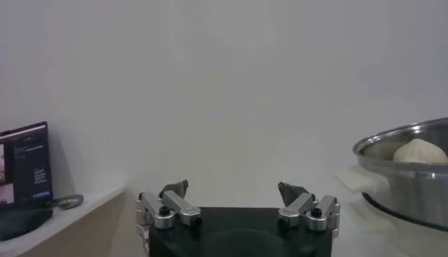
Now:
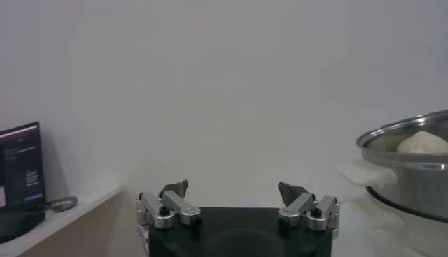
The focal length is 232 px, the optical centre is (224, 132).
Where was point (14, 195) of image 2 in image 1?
[22, 192]
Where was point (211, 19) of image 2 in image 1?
[216, 24]
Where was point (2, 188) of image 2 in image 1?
[11, 185]
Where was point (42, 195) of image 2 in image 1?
[49, 192]
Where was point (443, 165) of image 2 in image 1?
[433, 174]
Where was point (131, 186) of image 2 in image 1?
[135, 185]
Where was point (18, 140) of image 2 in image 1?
[27, 138]
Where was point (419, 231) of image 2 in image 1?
[410, 236]
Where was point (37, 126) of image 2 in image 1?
[45, 126]
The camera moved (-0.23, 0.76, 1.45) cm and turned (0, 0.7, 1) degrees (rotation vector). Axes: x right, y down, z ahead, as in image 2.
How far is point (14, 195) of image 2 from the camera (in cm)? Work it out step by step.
Same point in image 1: (22, 192)
Lens distortion: small
Corrected for the turn = (22, 192) rotated by (0, -0.7, -1) degrees = (18, 196)
Disparity in x = 18 - 14 = 4 px, too small to triangulate
Depth by eye: about 66.7 cm
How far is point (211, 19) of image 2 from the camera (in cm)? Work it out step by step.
Same point in image 1: (216, 24)
Lens distortion: small
Corrected for the turn = (216, 24) rotated by (0, -0.7, -1) degrees = (211, 24)
Disparity in y = 24 - 19 = 5 px, too small to triangulate
Depth by eye: about 64.2 cm
